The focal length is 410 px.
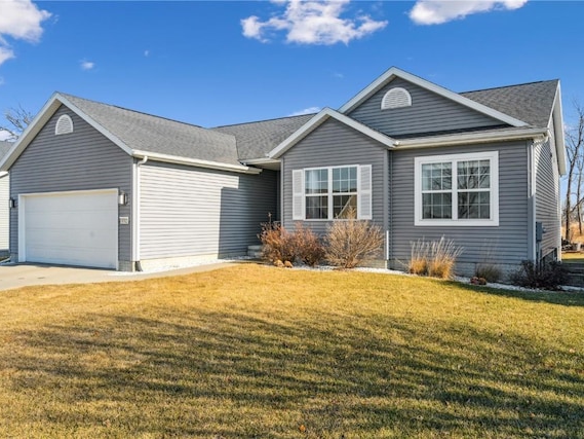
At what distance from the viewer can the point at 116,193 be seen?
1252 centimetres

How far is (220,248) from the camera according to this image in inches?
586

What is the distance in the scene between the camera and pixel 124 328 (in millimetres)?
5778

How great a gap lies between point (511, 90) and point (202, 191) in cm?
1054

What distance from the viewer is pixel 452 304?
715 centimetres

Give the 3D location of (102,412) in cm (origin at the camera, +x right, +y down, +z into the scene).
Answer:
(-154, 157, 335)

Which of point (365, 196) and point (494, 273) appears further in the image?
point (365, 196)

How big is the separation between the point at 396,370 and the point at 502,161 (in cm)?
823

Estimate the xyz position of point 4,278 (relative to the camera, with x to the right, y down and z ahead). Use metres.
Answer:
(-7.73, 1.57, 11.08)

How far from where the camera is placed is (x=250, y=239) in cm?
1630

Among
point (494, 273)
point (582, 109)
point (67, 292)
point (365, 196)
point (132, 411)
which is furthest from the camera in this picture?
point (582, 109)

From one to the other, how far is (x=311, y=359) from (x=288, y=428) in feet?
4.73

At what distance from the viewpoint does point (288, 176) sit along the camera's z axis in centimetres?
1327

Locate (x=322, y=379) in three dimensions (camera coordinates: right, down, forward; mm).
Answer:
(296, 1541, 3986)

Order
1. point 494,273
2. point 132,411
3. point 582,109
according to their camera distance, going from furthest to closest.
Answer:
point 582,109
point 494,273
point 132,411

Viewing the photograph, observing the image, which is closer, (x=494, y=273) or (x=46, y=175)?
(x=494, y=273)

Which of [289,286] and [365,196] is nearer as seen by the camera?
[289,286]

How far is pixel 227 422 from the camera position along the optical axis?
3.19 metres

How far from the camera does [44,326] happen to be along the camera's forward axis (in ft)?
19.5

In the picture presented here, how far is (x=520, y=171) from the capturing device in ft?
33.9

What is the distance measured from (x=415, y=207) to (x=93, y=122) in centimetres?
983

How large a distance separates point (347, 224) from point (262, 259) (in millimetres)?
3682

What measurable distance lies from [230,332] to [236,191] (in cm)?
1057
